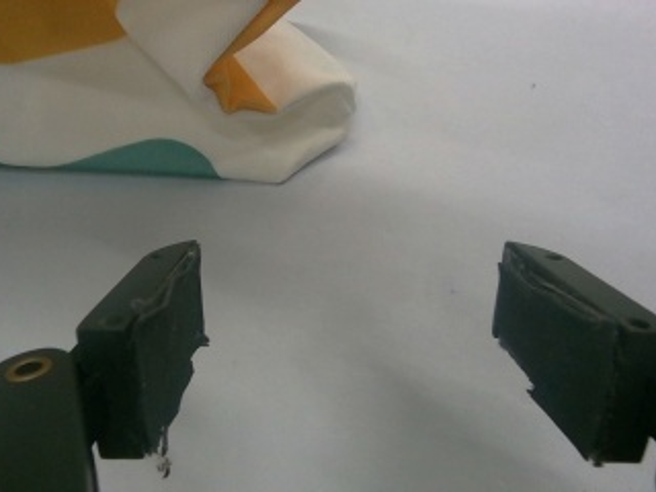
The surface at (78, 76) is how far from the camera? 17.5 centimetres
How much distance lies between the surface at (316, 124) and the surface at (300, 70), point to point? 2.2 centimetres
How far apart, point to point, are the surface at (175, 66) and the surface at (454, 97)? 13.5 centimetres
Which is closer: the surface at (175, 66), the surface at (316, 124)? the surface at (175, 66)
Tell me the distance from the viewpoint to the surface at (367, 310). 14.9 centimetres
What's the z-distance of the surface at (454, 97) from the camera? 22.0 centimetres
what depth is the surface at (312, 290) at 15.3 centimetres
